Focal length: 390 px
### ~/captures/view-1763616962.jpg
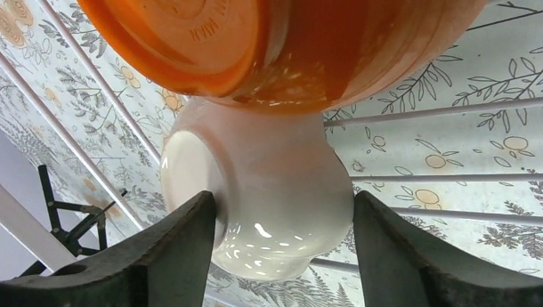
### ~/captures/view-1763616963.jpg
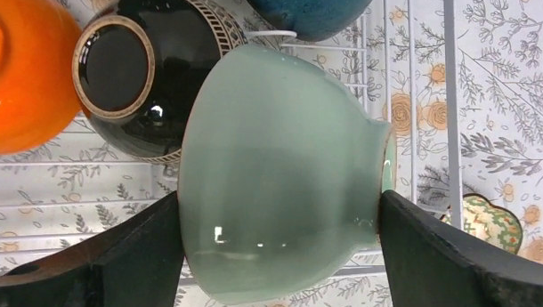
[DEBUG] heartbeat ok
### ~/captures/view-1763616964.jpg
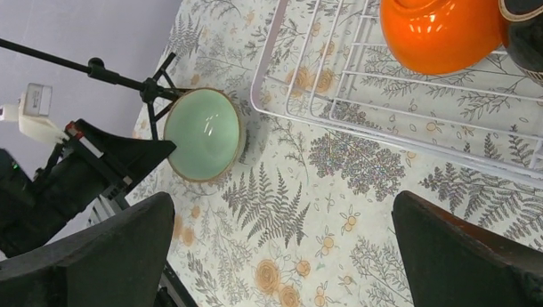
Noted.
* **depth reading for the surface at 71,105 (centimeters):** 74
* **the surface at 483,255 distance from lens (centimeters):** 8
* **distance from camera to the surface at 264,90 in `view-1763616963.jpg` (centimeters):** 14
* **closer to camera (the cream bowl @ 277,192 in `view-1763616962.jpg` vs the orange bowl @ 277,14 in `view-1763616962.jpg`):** orange bowl
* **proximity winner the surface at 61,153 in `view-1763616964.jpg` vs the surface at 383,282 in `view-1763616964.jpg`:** surface at 383,282 in `view-1763616964.jpg`
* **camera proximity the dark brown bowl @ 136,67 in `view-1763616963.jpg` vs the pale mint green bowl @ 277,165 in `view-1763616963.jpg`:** pale mint green bowl
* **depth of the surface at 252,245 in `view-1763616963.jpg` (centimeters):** 13
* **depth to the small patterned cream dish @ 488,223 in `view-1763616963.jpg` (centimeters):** 33
